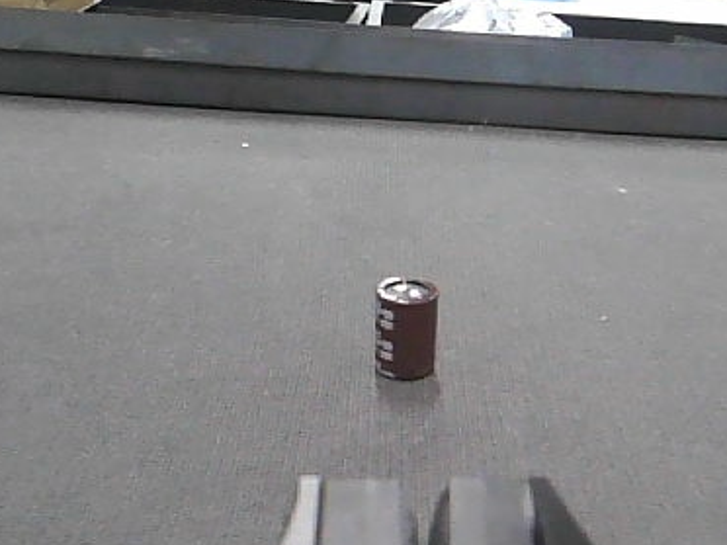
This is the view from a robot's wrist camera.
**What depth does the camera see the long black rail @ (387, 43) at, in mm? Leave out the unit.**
891

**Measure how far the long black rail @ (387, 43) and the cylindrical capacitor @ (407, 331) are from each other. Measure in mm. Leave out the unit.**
504

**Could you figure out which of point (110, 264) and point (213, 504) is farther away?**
point (110, 264)

